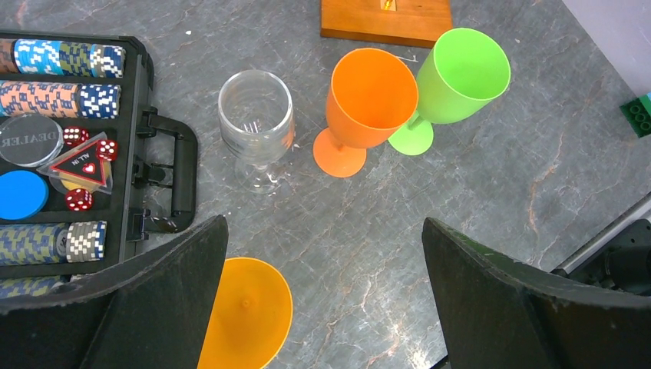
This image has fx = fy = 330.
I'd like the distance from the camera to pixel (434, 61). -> About 320 mm
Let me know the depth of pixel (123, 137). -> About 364 mm
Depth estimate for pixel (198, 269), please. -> About 115 mm
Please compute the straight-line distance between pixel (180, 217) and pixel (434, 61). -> About 322 mm
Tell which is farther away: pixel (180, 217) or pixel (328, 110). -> Pixel (180, 217)
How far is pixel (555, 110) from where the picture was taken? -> About 544 mm
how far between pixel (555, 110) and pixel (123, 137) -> About 632 mm
